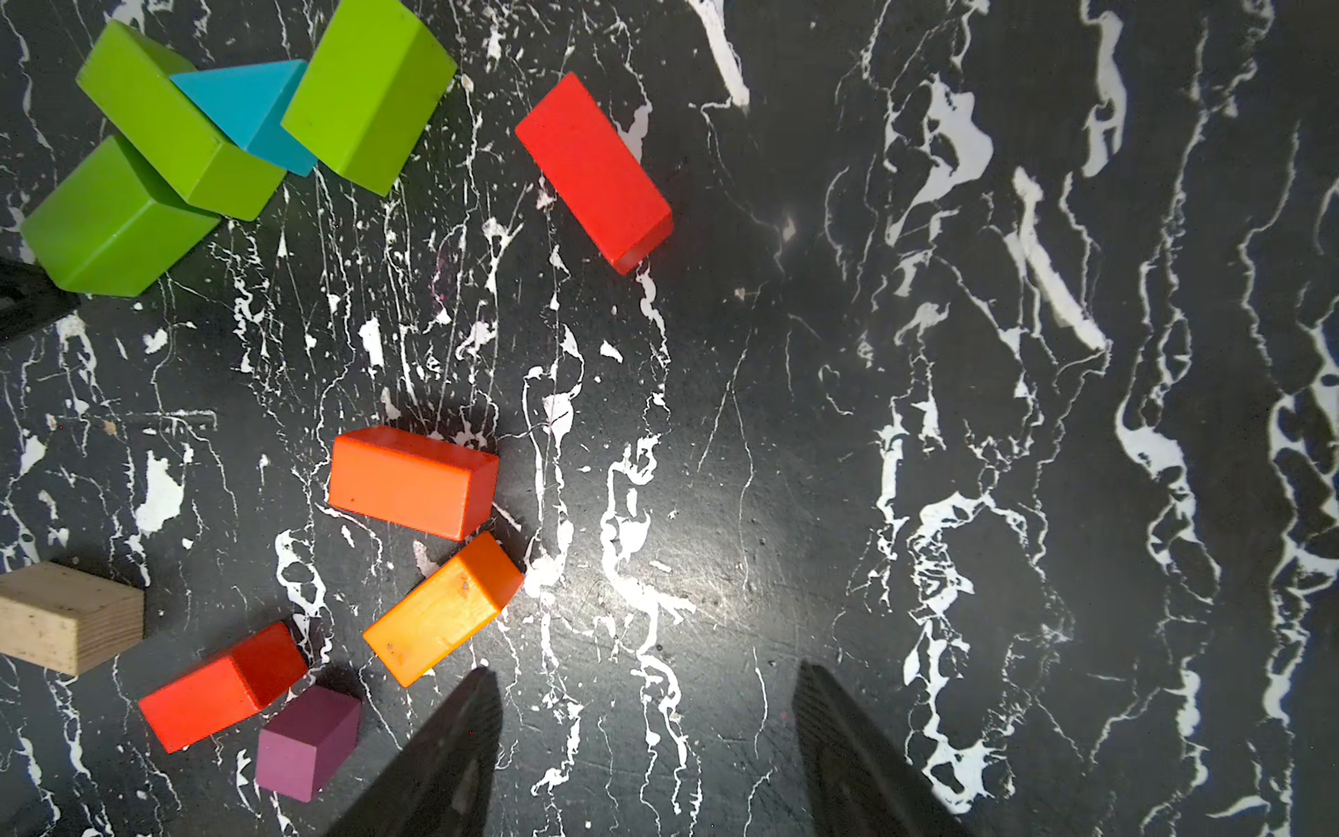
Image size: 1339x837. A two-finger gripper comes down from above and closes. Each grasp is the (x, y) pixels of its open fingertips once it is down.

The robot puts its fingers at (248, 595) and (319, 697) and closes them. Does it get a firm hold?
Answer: No

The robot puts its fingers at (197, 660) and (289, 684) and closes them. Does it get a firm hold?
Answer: No

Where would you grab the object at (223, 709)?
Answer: [[216, 625], [268, 717]]

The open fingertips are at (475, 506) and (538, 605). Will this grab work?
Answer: No

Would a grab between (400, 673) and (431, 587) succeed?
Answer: No

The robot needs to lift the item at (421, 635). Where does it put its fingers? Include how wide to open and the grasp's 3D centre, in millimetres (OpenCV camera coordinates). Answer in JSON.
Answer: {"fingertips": [[422, 550], [492, 641]], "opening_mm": 52, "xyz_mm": [-93, 77, 223]}

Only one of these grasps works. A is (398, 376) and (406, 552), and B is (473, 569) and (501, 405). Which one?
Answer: A

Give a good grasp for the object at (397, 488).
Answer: [[360, 423], [510, 481]]

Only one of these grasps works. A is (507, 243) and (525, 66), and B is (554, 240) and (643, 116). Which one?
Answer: B

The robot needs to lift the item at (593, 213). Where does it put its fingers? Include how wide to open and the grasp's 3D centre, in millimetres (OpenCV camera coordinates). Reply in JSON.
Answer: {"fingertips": [[558, 235], [655, 144]], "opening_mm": 51, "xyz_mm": [-20, -88, 191]}

